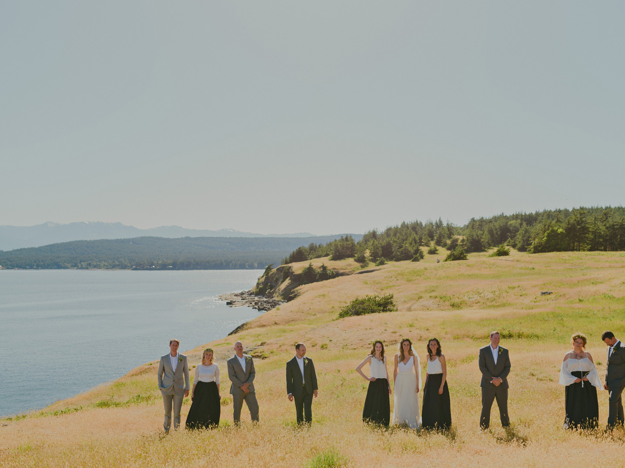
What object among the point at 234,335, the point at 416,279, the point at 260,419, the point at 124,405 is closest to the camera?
the point at 260,419

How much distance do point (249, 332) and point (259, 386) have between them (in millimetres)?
28192

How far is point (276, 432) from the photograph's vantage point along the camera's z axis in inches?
395

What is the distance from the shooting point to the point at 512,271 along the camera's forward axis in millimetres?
61980

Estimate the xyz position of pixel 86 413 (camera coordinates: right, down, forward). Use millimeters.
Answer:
(-10925, 8727, 19833)

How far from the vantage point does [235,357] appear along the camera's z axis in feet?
39.7

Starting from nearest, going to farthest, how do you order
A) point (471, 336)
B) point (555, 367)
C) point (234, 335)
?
point (555, 367) < point (471, 336) < point (234, 335)

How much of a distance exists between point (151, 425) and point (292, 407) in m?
5.04

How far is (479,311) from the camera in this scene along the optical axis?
4121cm

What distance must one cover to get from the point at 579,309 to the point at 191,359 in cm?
3505

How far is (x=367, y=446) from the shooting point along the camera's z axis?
8892 mm

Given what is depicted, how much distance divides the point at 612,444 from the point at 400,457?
15.6ft

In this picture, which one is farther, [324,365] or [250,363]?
[324,365]

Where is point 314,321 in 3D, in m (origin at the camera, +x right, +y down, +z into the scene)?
(0.29, 11.55, 52.46)

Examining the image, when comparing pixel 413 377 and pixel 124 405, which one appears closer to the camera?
pixel 413 377

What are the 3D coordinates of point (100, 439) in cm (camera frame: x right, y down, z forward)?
(-580, 565, 1120)

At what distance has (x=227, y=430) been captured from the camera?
34.4 ft

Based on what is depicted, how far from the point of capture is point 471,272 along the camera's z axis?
6442cm

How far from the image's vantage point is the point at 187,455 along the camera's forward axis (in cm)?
808

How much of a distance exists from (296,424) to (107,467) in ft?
18.6

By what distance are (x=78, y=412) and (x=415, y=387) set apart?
18318mm

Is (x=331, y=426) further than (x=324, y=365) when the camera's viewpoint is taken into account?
No

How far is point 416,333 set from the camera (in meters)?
34.4
